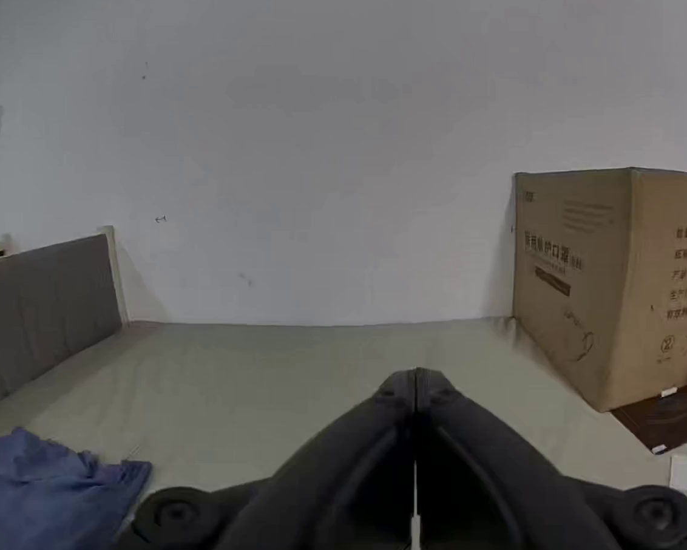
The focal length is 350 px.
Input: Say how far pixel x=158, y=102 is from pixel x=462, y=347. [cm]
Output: Approx. 135.0 centimeters
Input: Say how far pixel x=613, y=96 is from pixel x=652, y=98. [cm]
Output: Approx. 21.9 centimeters
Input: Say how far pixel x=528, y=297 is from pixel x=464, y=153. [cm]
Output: Approx. 50.9 centimeters
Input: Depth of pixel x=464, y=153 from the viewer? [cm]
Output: Approx. 101.5 centimeters
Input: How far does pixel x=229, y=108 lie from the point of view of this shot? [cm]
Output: Approx. 106.5 centimeters
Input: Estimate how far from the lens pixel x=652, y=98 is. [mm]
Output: Approx. 831 millimeters
